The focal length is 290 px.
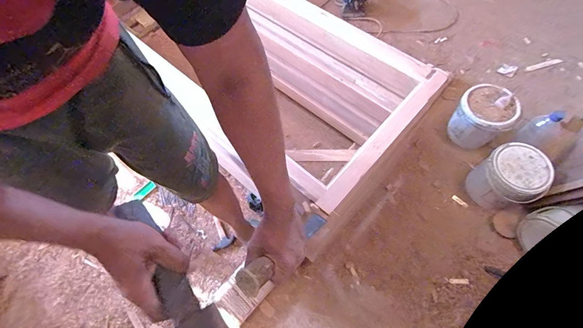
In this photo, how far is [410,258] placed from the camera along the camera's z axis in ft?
3.616

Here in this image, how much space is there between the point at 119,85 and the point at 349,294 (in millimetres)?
949

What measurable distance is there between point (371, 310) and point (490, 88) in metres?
0.980

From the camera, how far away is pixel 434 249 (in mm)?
1101

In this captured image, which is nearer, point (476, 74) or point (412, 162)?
point (412, 162)

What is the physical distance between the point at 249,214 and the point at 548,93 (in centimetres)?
158.0

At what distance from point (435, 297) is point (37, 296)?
1452 millimetres

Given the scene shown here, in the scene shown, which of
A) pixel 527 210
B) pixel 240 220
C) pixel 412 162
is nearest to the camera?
pixel 240 220

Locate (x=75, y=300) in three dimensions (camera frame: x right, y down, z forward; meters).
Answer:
(-0.798, 0.506, 1.088)

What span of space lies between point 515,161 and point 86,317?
5.260 ft

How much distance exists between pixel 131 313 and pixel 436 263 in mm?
1109

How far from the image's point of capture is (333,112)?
3.892 feet

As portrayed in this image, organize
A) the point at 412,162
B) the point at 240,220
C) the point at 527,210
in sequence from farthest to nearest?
1. the point at 412,162
2. the point at 527,210
3. the point at 240,220

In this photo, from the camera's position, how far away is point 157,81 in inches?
20.37

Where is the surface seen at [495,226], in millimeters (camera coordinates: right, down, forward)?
(789, 240, 1136)

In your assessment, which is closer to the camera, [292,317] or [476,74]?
[292,317]

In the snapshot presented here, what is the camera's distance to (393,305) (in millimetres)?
1025

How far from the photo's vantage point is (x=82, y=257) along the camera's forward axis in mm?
1150

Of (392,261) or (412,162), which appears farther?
(412,162)

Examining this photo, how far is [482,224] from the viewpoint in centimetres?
117.4

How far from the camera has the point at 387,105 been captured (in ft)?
2.969

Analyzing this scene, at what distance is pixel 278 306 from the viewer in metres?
1.021

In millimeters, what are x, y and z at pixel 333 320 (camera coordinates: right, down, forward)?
(143, 536, 1004)
